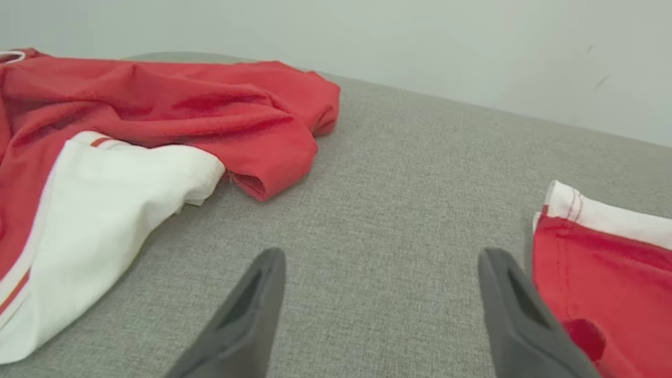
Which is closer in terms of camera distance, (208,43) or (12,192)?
(12,192)

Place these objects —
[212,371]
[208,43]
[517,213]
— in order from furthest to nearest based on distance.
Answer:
[208,43]
[517,213]
[212,371]

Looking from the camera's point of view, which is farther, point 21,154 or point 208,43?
point 208,43

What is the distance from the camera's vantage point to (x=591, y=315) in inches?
8.18

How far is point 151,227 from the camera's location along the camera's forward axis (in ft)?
0.729

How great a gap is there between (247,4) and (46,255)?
47.4 centimetres

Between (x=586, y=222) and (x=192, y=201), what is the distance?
0.198 metres

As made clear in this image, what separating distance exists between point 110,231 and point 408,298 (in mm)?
129

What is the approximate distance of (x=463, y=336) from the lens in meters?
0.205

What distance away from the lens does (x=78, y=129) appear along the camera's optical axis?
0.246 meters

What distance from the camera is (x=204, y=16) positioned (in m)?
0.616

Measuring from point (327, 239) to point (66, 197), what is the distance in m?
0.115

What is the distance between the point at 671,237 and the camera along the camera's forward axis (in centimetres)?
22.8

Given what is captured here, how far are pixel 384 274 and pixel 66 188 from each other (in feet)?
0.471

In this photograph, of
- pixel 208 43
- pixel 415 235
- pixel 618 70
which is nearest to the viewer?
pixel 415 235

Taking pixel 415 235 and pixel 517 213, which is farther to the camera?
pixel 517 213

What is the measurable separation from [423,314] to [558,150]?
0.214 metres

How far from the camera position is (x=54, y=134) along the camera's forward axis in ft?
0.775

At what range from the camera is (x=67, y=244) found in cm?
19.8

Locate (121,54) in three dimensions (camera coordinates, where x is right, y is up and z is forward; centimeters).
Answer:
(-27.9, 17.5, 66.1)

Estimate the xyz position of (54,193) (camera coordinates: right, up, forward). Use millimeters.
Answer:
(-119, -2, 214)

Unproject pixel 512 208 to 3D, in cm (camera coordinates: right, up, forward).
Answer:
(10.3, -1.2, 28.1)

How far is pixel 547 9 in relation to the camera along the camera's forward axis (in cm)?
54.2
